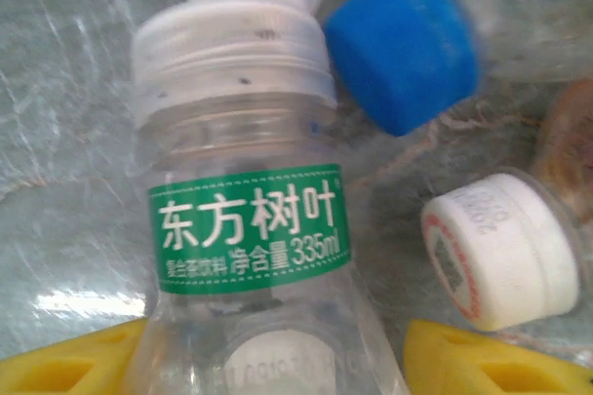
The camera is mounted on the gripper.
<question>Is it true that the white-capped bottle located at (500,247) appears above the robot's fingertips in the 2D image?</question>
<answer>yes</answer>
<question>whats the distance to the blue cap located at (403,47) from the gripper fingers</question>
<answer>7.0 centimeters</answer>
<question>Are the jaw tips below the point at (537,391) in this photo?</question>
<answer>no</answer>
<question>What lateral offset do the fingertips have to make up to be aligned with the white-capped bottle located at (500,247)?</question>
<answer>right: 3.9 centimeters</answer>
